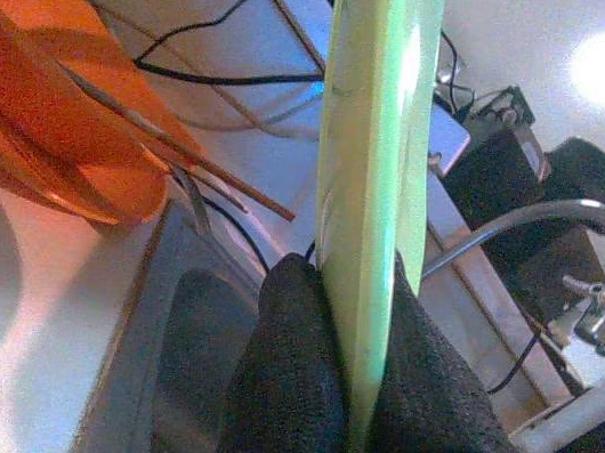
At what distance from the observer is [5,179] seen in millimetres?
234

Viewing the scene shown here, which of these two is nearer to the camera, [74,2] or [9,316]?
[9,316]

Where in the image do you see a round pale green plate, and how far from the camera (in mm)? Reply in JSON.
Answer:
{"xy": [373, 186], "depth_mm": 64}

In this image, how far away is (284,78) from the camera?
477 millimetres

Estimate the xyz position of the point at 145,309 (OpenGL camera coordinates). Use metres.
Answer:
(-0.096, -0.051, -0.277)

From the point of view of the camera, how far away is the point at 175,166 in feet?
1.048

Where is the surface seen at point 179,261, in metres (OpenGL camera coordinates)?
(-0.101, -0.030, -0.377)

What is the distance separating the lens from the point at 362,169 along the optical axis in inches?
2.61

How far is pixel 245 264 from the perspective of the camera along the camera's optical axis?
0.529m

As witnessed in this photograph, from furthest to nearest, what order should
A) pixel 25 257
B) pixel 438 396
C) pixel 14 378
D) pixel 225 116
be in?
pixel 225 116 > pixel 25 257 > pixel 14 378 > pixel 438 396

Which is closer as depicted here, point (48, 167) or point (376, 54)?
point (376, 54)

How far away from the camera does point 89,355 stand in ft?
0.692

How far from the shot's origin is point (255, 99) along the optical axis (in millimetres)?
495

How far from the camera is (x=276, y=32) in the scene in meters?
0.462

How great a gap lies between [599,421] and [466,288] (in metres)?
0.214

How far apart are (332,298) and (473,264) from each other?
0.560 metres

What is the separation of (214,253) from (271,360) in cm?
40.8

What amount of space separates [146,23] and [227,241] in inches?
9.20
